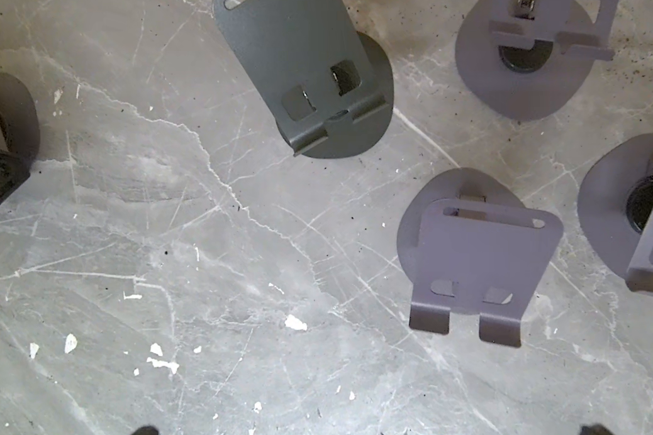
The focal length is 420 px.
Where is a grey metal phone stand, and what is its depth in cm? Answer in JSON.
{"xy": [317, 69], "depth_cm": 22.2}
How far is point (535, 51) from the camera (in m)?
0.272
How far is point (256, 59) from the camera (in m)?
0.214
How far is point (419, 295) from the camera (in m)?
0.228
